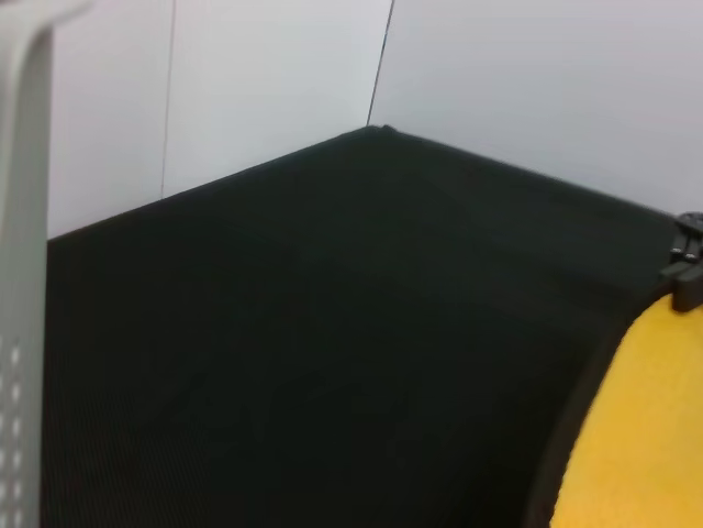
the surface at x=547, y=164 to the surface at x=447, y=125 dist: 13 cm
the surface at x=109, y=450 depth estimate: 29 cm
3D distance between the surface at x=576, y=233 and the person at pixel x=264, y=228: not in view
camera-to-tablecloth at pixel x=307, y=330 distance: 41 cm
